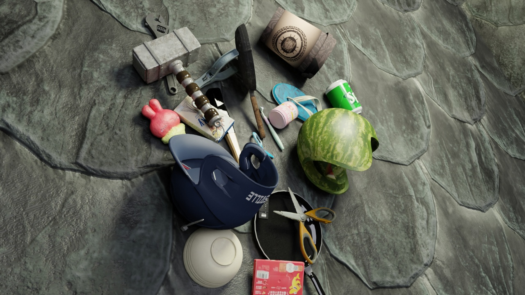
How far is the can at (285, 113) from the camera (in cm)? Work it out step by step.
Edge pixels: (271, 123), (295, 104)
Physical size across the view ≈ 9.9 cm
Size in pixels = √((295 - 271)² + (123 - 104)²) = 31 px
Focal length ≈ 380 px
Distance from the camera = focal length · physical size / size in pixels = 380 · 9.9 / 31 = 121.4 cm
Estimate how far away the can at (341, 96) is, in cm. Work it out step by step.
Edge pixels: (338, 79), (358, 113)
Physical size across the view ≈ 14.4 cm
Size in pixels = √((358 - 338)² + (113 - 79)²) = 39 px
Distance from the camera = focal length · physical size / size in pixels = 380 · 14.4 / 39 = 140.3 cm
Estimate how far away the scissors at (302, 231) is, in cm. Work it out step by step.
Edge pixels: (288, 190), (335, 215)
Physical size across the view ≈ 15.1 cm
Size in pixels = √((335 - 288)² + (215 - 190)²) = 53 px
Distance from the camera = focal length · physical size / size in pixels = 380 · 15.1 / 53 = 108.3 cm
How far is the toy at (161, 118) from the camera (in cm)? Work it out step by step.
Edge pixels: (150, 100), (172, 136)
Physical size across the view ≈ 11.3 cm
Size in pixels = √((172 - 150)² + (136 - 100)²) = 42 px
Distance from the camera = focal length · physical size / size in pixels = 380 · 11.3 / 42 = 102.2 cm
